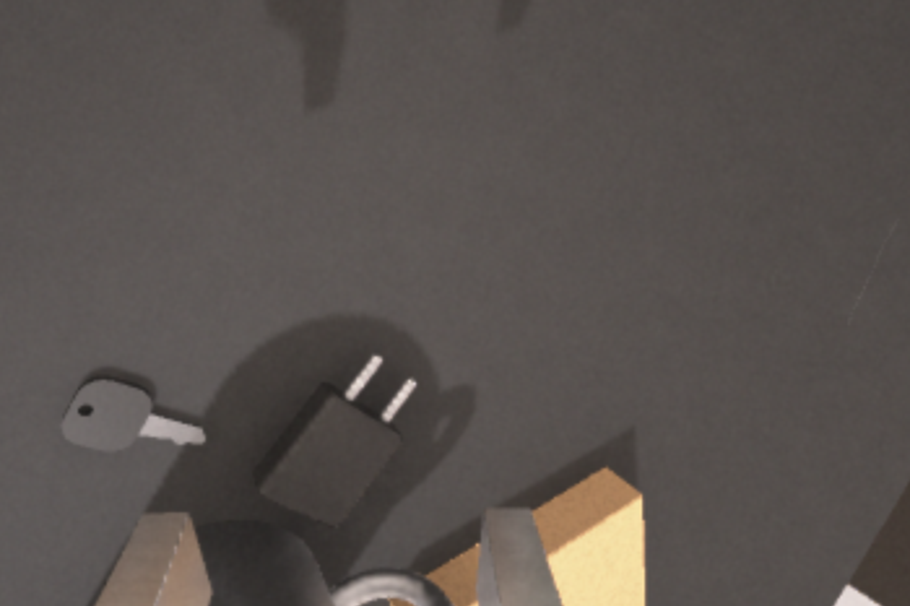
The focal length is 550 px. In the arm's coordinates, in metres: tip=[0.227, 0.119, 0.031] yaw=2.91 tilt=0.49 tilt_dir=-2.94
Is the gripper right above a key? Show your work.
Key: at (120, 417)
Spot straight below the gripper: (233, 332)
Offset right in the picture ≈ -0.037 m
Offset up in the picture ≈ -0.019 m
Picture right, in the arm's axes = (cos(yaw), sin(yaw)) = (cos(2.91), sin(2.91)) = (-0.973, 0.230)
Picture up, in the arm's axes = (-sin(yaw), cos(yaw)) = (-0.230, -0.973)
Move = offset right × picture right + offset up × picture up = -0.037 × (-0.973, 0.230) + (-0.019) × (-0.230, -0.973) = (0.040, 0.010) m
New position = tip + move = (0.227, 0.119) + (0.040, 0.010) = (0.267, 0.129) m
Length of the move = √(0.040² + 0.010²) = 0.041 m
Lined up (within 0.02 m)? 0.041 ≥ 0.02, so no
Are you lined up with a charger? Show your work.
Charger: at (331, 451)
Spot straight below the gripper: (233, 332)
Offset right in the picture ≈ 0.026 m
Offset up in the picture ≈ -0.044 m
Picture right, in the arm's axes = (cos(yaw), sin(yaw)) = (cos(2.91), sin(2.91)) = (-0.973, 0.230)
Picture up, in the arm's axes = (-sin(yaw), cos(yaw)) = (-0.230, -0.973)
Move = offset right × picture right + offset up × picture up = 0.026 × (-0.973, 0.230) + (-0.044) × (-0.230, -0.973) = (-0.015, 0.049) m
New position = tip + move = (0.227, 0.119) + (-0.015, 0.049) = (0.212, 0.168) m
Length of the move = √((-0.015)² + 0.049²) = 0.051 m
Lined up (within 0.02 m)? 0.051 ≥ 0.02, so no
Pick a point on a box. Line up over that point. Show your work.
Box: at (591, 591)
Spot straight below the gripper: (233, 332)
Offset right in the picture ≈ 0.150 m
Offset up in the picture ≈ -0.159 m
Picture right, in the arm's axes = (cos(yaw), sin(yaw)) = (cos(2.91), sin(2.91)) = (-0.973, 0.230)
Picture up, in the arm's axes = (-sin(yaw), cos(yaw)) = (-0.230, -0.973)
Move = offset right × picture right + offset up × picture up = 0.150 × (-0.973, 0.230) + (-0.159) × (-0.230, -0.973) = (-0.109, 0.189) m
New position = tip + move = (0.227, 0.119) + (-0.109, 0.189) = (0.118, 0.308) m
Length of the move = √((-0.109)² + 0.189²) = 0.218 m
Lined up to begin with (within 0.02 m)? 0.218 ≥ 0.02, so no
